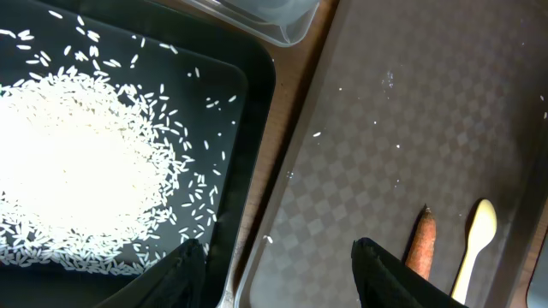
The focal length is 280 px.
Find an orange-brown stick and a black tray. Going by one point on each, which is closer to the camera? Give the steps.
Orange-brown stick: pixel (421, 251), depth: about 25.2 cm
Black tray: pixel (236, 58), depth: about 19.6 cm
Compare the depths: 19.6 < 25.2
Closer to the camera: black tray
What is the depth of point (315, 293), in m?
0.24
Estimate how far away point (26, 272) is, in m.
0.18
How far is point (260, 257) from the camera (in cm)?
22.6
